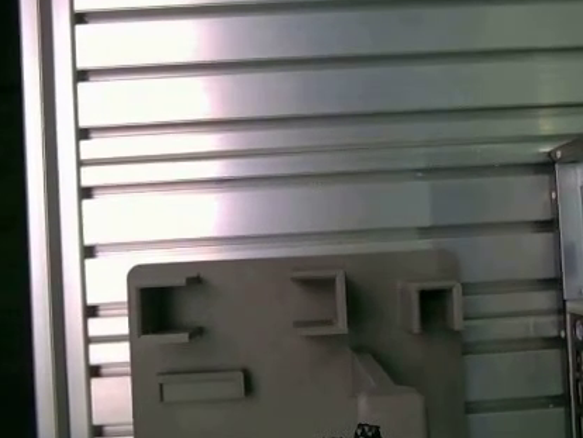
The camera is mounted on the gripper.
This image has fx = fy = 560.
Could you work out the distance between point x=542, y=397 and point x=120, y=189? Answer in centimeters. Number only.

32.1

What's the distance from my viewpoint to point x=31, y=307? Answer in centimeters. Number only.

37.4

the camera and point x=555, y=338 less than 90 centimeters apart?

yes

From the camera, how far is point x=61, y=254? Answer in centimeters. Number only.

37.9

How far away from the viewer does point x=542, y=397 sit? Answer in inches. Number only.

14.4

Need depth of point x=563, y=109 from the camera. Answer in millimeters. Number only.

379

